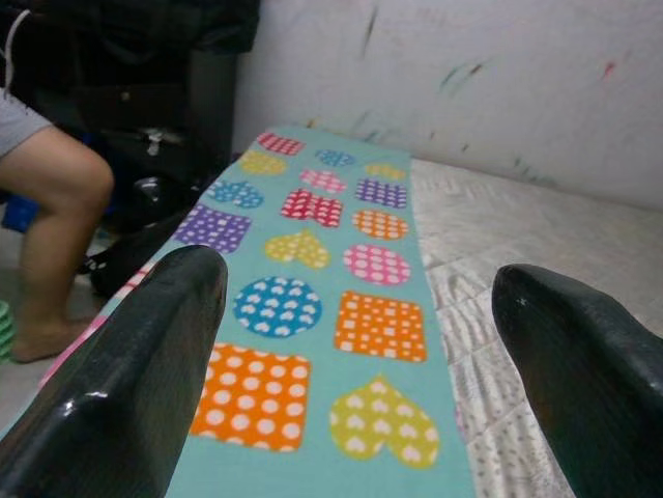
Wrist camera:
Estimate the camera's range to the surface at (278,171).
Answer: Estimated at 101.7cm.
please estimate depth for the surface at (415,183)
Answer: Around 116.1cm.
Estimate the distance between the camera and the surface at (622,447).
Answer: I'd estimate 6.1cm.
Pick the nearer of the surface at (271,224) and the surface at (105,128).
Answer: The surface at (271,224) is in front.
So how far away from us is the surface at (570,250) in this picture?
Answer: I'd estimate 97.6cm.
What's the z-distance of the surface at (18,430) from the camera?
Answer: Approximately 5.3cm.
